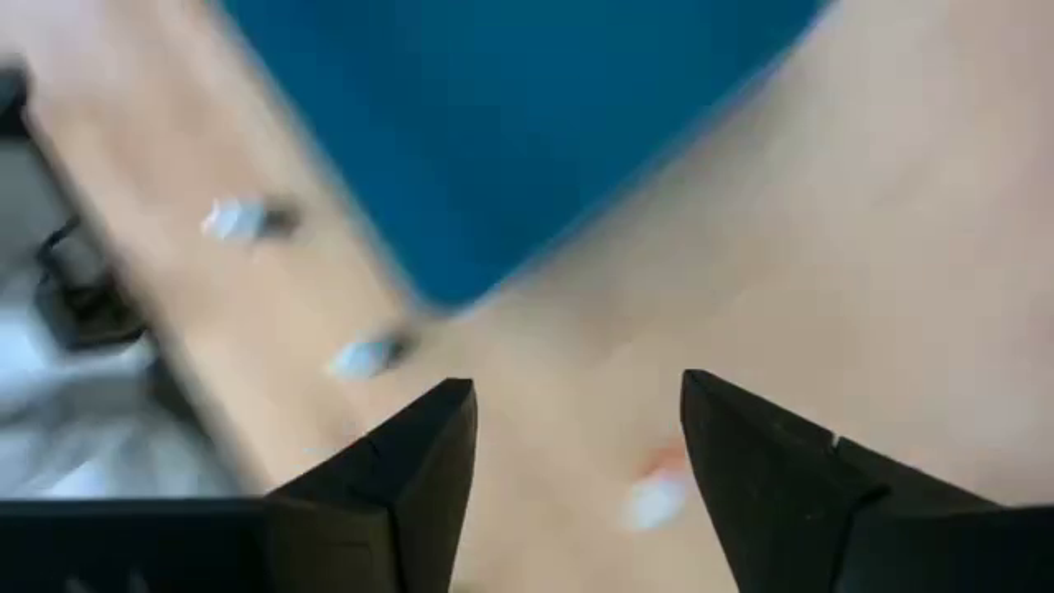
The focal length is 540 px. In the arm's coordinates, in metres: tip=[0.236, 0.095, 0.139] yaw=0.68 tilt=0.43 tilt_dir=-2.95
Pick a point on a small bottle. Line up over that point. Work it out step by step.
Small bottle: at (661, 491)
Going straight down, the gripper lands at: (673, 291)
Offset right in the image ~ -0.001 m
Offset up in the image ~ -0.098 m
Image right, in the arm's axes = (cos(yaw), sin(yaw)) = (cos(0.68), sin(0.68)) = (0.778, 0.629)
Image up, in the arm's axes = (-sin(yaw), cos(yaw)) = (-0.629, 0.778)
Move = offset right * image right + offset up * image up = -0.001 * (0.778, 0.629) + (-0.098) * (-0.629, 0.778) = (0.061, -0.077) m
New position = tip + move = (0.236, 0.095) + (0.061, -0.077) = (0.297, 0.018) m
Length of the move = sqrt(0.061**2 + (-0.077)**2) = 0.098 m
Already lined up (within 0.02 m)? 0.098 >= 0.02, so no
